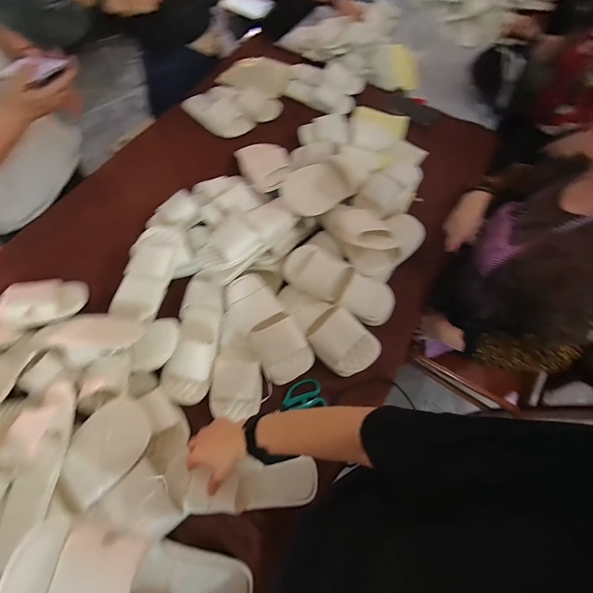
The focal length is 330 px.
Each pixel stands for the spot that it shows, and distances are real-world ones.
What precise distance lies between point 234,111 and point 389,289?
732 mm

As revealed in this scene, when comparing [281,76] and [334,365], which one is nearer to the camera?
[334,365]

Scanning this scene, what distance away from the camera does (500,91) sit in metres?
1.20

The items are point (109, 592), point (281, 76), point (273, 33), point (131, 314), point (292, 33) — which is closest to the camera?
point (109, 592)

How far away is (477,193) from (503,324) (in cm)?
35.4

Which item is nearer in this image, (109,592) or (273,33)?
(109,592)

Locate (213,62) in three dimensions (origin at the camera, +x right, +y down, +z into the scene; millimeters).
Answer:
(-302, -850, 1190)

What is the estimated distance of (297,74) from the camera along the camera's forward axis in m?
1.12

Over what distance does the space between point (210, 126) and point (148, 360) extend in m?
0.74

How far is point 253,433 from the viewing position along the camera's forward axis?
488 millimetres

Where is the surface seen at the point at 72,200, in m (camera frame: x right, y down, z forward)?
(-0.616, -0.262, 0.901)

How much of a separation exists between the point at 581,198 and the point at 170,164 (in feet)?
3.46

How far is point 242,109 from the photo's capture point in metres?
1.03

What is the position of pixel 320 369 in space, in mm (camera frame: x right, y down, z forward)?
(52, 160, 717)

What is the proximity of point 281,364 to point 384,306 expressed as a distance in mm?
274

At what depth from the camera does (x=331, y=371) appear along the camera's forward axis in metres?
0.72

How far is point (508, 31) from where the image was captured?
126.7 centimetres

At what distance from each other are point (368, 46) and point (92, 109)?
5.300 feet

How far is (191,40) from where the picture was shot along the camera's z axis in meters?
1.04

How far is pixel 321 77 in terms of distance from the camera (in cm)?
110.2

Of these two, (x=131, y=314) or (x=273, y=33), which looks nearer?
(x=131, y=314)

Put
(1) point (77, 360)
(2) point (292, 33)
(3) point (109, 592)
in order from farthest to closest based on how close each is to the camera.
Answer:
(2) point (292, 33), (1) point (77, 360), (3) point (109, 592)

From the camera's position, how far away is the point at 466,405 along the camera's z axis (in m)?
1.35
